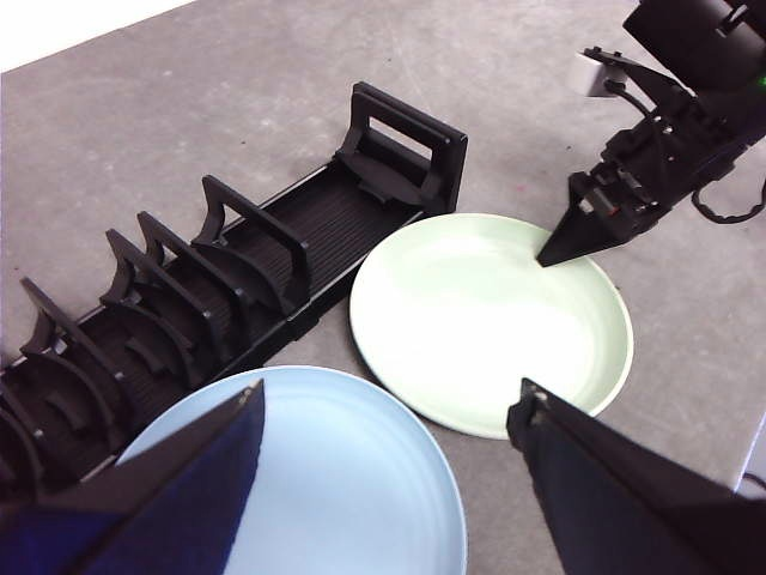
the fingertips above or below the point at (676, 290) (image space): below
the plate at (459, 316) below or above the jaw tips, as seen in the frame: above
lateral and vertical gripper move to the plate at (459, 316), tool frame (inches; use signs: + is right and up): [+2.0, -3.6]
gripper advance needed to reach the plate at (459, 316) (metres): 0.260
